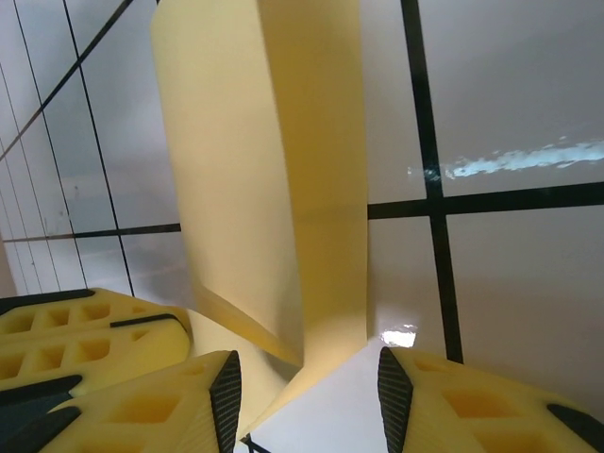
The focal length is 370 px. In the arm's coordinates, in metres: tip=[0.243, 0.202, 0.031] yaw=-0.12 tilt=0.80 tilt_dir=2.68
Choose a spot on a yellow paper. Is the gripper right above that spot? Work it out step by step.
Yellow paper: at (281, 263)
Spot straight below the gripper: (343, 347)
Error right in the picture ≈ -0.016 m
Error up in the picture ≈ 0.022 m
Picture right, in the arm's axes = (cos(yaw), sin(yaw)) = (cos(-0.12), sin(-0.12)) = (0.993, -0.120)
Picture up, in the arm's axes = (-sin(yaw), cos(yaw)) = (0.120, 0.993)
Move = error right * picture right + error up * picture up = -0.016 * (0.993, -0.120) + 0.022 * (0.120, 0.993) = (-0.013, 0.024) m
Target = tip + move = (0.243, 0.202) + (-0.013, 0.024) = (0.230, 0.226) m
Distance to move = sqrt((-0.013)^2 + 0.024^2) = 0.027 m
Lined up (within 0.02 m)? 0.027 >= 0.02, so no
